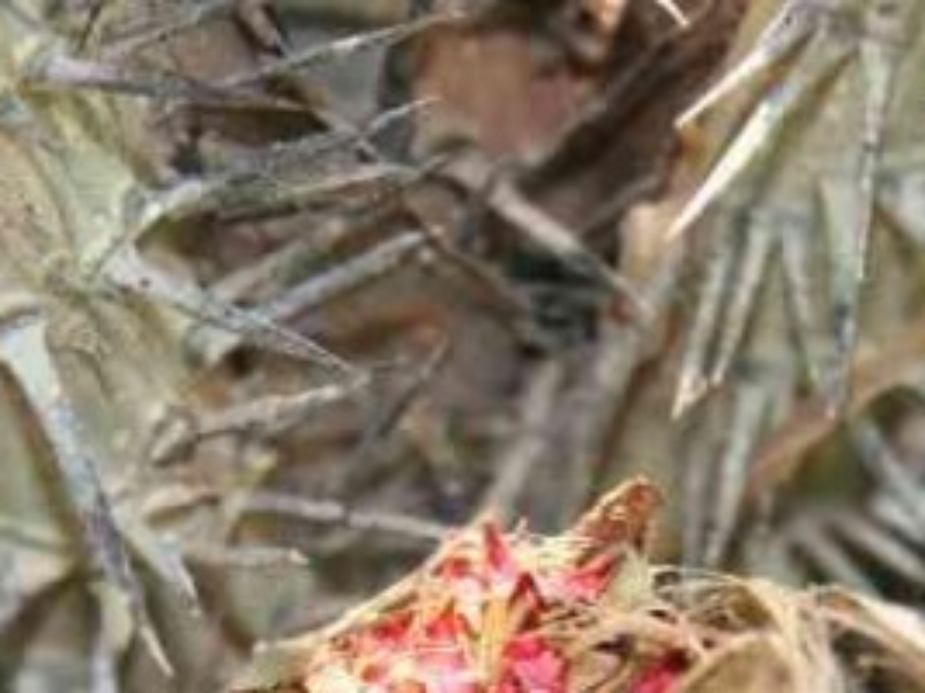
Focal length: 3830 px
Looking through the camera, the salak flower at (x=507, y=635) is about 45.3 centimeters away.
